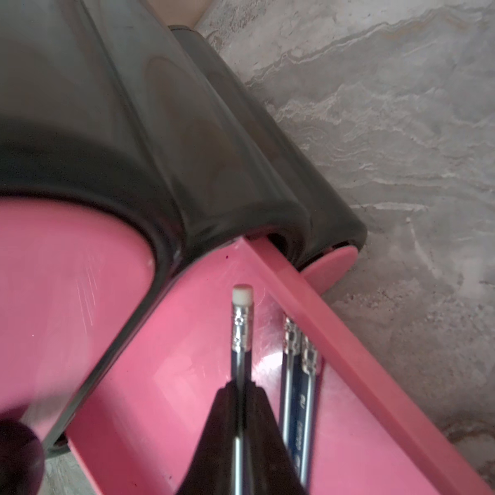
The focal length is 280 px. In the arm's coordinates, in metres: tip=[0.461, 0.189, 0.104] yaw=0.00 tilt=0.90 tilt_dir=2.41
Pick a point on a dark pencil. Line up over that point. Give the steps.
Dark pencil: at (242, 330)
Where the gripper would land: (351, 349)
Error right in the picture: about 0.006 m (measured in the arm's xy plane; from this camera angle, the point appears left of the landing spot)
Error up in the picture: about 0.025 m
Picture right, in the arm's axes = (cos(yaw), sin(yaw)) = (cos(0.00), sin(0.00)) = (1.000, 0.000)
Picture up, in the arm's axes = (-sin(yaw), cos(yaw)) = (0.000, 1.000)
Move = error right * picture right + error up * picture up = 0.006 * (1.000, 0.000) + 0.025 * (0.000, 1.000) = (0.006, 0.025) m
New position = tip + move = (0.461, 0.189) + (0.006, 0.025) = (0.467, 0.214) m
Distance to move = sqrt(0.006^2 + 0.025^2) = 0.026 m
Already lined up (within 0.02 m)? 0.026 >= 0.02, so no
